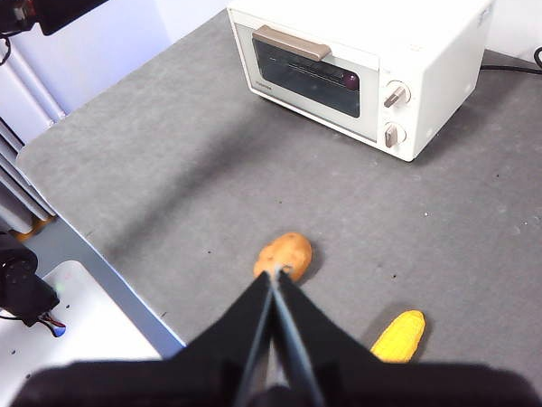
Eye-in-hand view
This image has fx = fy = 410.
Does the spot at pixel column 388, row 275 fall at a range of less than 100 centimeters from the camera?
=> Yes.
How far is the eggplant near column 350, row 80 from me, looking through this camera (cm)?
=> 59.9 centimeters.
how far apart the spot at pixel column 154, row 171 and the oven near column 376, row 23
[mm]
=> 451 millimeters.
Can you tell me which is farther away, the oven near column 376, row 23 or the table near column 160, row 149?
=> The table.
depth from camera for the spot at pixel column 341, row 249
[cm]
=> 59.8 centimeters.
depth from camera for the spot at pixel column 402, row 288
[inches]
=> 21.5 inches.
